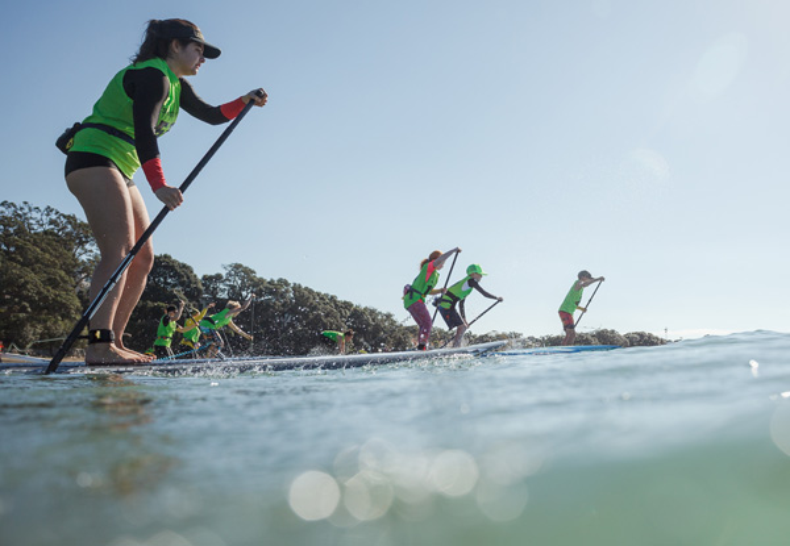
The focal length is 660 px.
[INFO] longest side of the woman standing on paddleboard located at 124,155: 1.55 meters
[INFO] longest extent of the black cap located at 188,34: 0.31 meters
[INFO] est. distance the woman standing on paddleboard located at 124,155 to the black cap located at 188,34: 0.65 meters
